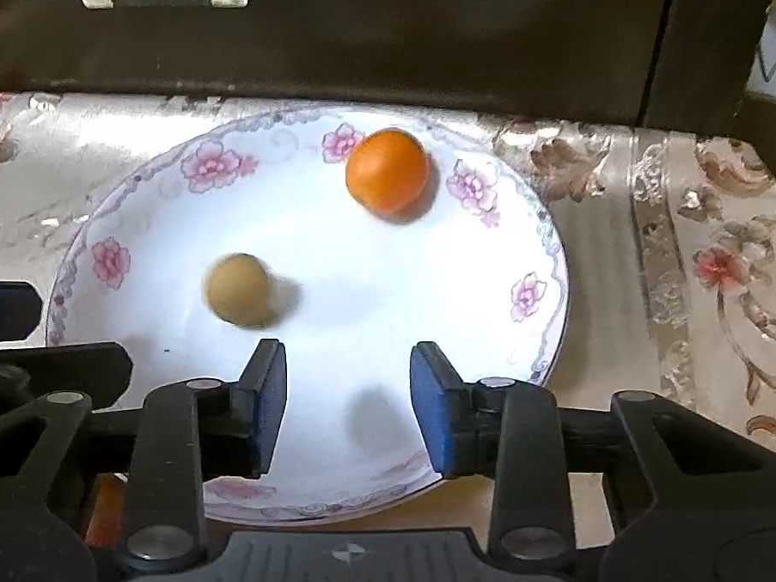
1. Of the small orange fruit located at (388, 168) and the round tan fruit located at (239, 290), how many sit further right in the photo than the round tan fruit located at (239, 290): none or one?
one
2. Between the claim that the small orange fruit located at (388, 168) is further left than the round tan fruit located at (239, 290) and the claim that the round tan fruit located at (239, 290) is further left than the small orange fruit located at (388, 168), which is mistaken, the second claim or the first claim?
the first claim
